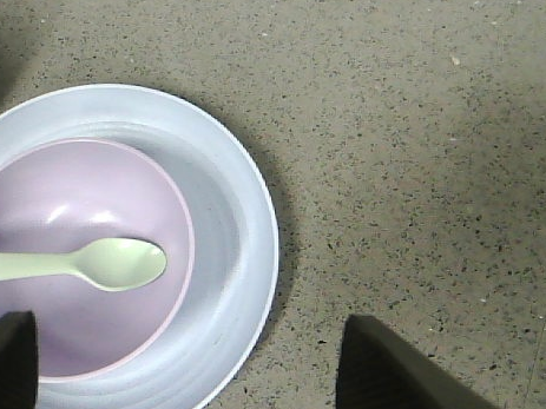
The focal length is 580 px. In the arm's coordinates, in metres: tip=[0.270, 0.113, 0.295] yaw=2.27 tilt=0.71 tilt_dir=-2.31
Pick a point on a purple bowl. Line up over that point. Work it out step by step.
Purple bowl: at (72, 192)
Spot straight below the gripper: (227, 390)
Gap right in the image ≈ -0.093 m
Gap up in the image ≈ 0.115 m
Image right, in the arm's axes = (cos(yaw), sin(yaw)) = (cos(2.27), sin(2.27)) = (-0.644, 0.765)
Image up, in the arm's axes = (-sin(yaw), cos(yaw)) = (-0.765, -0.644)
Move = gap right × image right + gap up × image up = -0.093 × (-0.644, 0.765) + 0.115 × (-0.765, -0.644) = (-0.028, -0.145) m
New position = tip + move = (0.270, 0.113) + (-0.028, -0.145) = (0.242, -0.032) m
Length of the move = √((-0.028)² + (-0.145)²) = 0.148 m
Lined up before the move (within 0.02 m)? 0.148 ≥ 0.02, so no
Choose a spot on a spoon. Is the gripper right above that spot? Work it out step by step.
Spoon: at (117, 264)
Spot straight below the gripper: (227, 390)
Gap right in the image ≈ -0.064 m
Gap up in the image ≈ 0.070 m
Image right, in the arm's axes = (cos(yaw), sin(yaw)) = (cos(2.27), sin(2.27)) = (-0.644, 0.765)
Image up, in the arm's axes = (-sin(yaw), cos(yaw)) = (-0.765, -0.644)
Move = gap right × image right + gap up × image up = -0.064 × (-0.644, 0.765) + 0.070 × (-0.765, -0.644) = (-0.012, -0.094) m
New position = tip + move = (0.270, 0.113) + (-0.012, -0.094) = (0.258, 0.019) m
Length of the move = √((-0.012)² + (-0.094)²) = 0.095 m
Lined up (within 0.02 m)? 0.095 ≥ 0.02, so no
